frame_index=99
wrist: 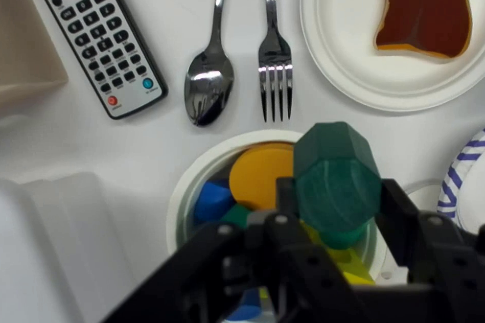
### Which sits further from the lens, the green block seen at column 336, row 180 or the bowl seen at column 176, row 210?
the bowl

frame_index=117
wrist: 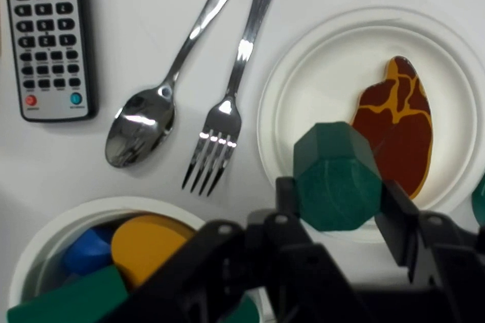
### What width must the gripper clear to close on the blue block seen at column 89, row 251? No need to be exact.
28 millimeters

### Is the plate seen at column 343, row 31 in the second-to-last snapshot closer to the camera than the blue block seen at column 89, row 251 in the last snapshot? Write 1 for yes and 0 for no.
0

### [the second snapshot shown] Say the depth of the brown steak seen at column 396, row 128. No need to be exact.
239 millimeters

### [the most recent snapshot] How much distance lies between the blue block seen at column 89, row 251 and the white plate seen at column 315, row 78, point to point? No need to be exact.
180 millimeters

